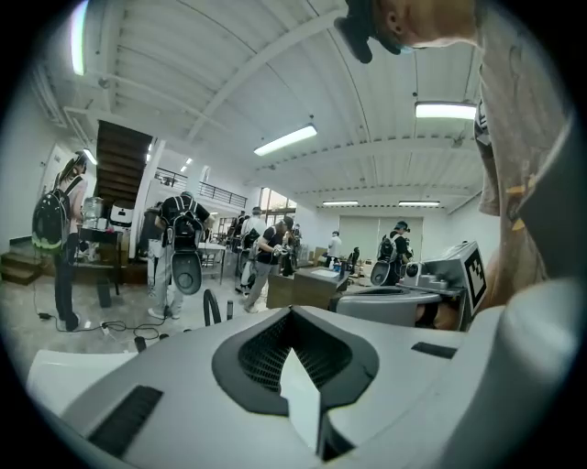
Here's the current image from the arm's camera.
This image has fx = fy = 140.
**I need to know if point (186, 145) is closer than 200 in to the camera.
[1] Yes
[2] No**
1

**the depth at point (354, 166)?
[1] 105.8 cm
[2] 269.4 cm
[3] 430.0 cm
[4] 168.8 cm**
2

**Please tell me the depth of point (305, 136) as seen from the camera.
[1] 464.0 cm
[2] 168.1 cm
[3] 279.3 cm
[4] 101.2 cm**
2

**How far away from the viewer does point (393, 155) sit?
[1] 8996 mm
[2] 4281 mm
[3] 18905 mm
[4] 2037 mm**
4

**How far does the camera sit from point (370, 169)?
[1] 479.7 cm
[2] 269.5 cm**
2

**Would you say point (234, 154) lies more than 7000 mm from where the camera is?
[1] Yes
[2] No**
2

